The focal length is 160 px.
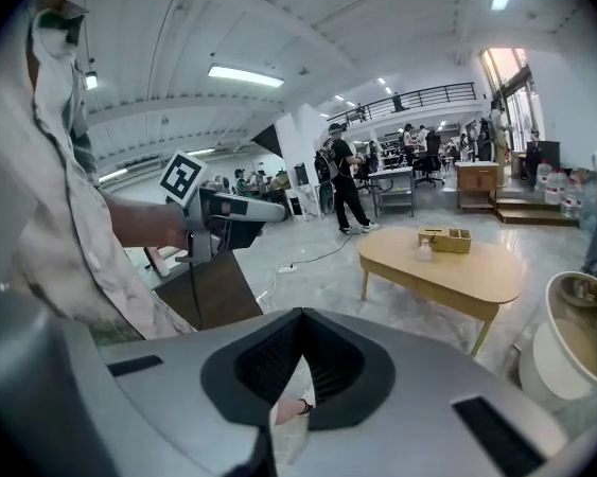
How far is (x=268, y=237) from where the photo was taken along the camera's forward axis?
3664mm

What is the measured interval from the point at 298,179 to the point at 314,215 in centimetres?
129.3

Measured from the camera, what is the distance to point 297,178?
464.1cm

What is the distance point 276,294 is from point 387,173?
2681mm

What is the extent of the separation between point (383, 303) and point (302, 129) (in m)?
4.009

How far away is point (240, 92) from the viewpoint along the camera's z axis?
8.247 feet

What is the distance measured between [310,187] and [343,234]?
69.21 inches

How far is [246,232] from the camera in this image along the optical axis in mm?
264

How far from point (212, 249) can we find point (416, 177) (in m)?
4.734

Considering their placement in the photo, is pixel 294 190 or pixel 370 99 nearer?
pixel 294 190

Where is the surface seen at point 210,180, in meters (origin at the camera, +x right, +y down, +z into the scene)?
(-0.128, -0.083, 0.209)

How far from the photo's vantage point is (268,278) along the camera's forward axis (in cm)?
213.2

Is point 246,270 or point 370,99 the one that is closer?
point 246,270

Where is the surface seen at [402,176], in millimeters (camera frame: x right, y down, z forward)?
(1793, -1065, 2361)

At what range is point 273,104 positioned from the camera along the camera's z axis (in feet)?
10.777

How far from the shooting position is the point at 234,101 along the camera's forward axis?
2.619 m

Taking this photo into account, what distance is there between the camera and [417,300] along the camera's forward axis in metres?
1.108

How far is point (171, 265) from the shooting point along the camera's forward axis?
3.344 ft

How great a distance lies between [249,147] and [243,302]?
650.9 cm

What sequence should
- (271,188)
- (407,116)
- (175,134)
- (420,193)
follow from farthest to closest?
(407,116)
(271,188)
(175,134)
(420,193)

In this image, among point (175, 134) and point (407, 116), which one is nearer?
point (175, 134)

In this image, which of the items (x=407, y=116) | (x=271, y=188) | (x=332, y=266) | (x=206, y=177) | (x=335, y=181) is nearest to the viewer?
(x=206, y=177)

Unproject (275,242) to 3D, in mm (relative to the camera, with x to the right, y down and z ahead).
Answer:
(-486, 77, 3317)
